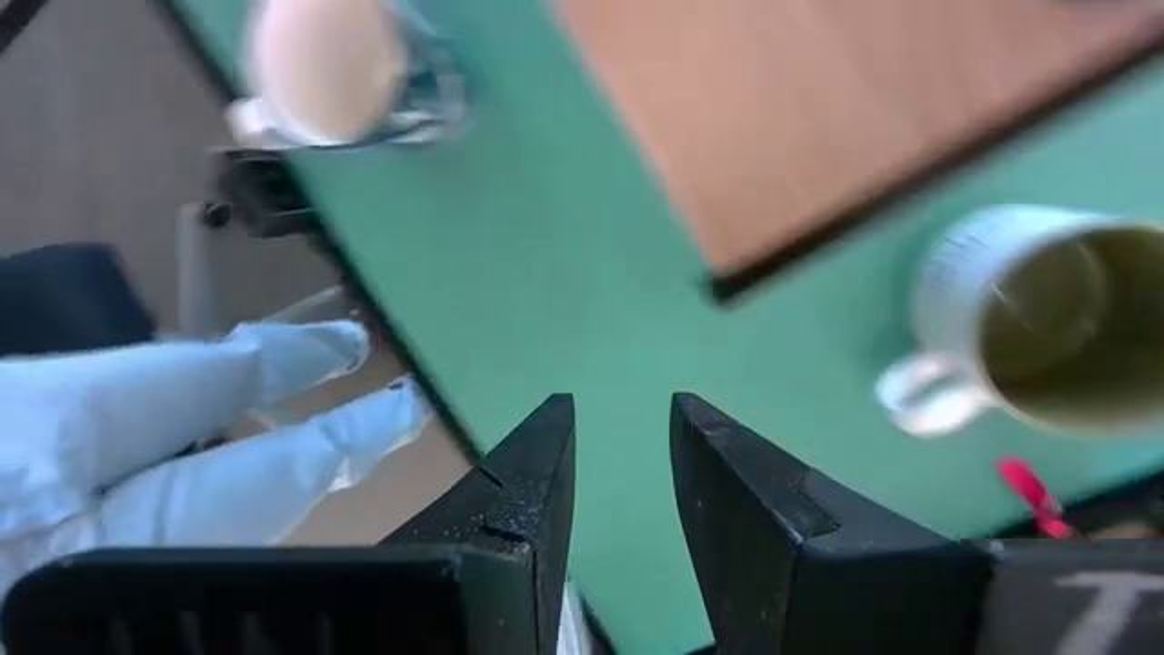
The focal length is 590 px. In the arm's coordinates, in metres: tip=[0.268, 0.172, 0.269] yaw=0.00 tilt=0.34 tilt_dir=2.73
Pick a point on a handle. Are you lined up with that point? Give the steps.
Handle: pixel (928, 393)
Where the gripper would land: (730, 263)
Gap right in the image: about 0.102 m
Gap up in the image: about -0.054 m
Image right, in the arm's axes = (cos(yaw), sin(yaw)) = (cos(0.00), sin(0.00)) = (1.000, 0.000)
Image up, in the arm's axes = (-sin(yaw), cos(yaw)) = (0.000, 1.000)
Move = gap right * image right + gap up * image up = 0.102 * (1.000, 0.000) + (-0.054) * (0.000, 1.000) = (0.102, -0.054) m
Target = tip + move = (0.268, 0.172) + (0.102, -0.054) = (0.370, 0.118) m
Distance to move = sqrt(0.102^2 + (-0.054)^2) = 0.115 m
Lined up (within 0.02 m)? 0.115 >= 0.02, so no
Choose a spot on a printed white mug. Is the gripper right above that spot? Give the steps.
Printed white mug: pixel (1041, 279)
Where the gripper would land: (730, 263)
Gap right in the image: about 0.162 m
Gap up in the image: about -0.002 m
Image right, in the arm's axes = (cos(yaw), sin(yaw)) = (cos(0.00), sin(0.00)) = (1.000, 0.000)
Image up, in the arm's axes = (-sin(yaw), cos(yaw)) = (0.000, 1.000)
Move = gap right * image right + gap up * image up = 0.162 * (1.000, 0.000) + (-0.002) * (0.000, 1.000) = (0.162, -0.002) m
Target = tip + move = (0.268, 0.172) + (0.162, -0.002) = (0.430, 0.170) m
Distance to move = sqrt(0.162^2 + (-0.002)^2) = 0.162 m
Lined up (within 0.02 m)? 0.162 >= 0.02, so no
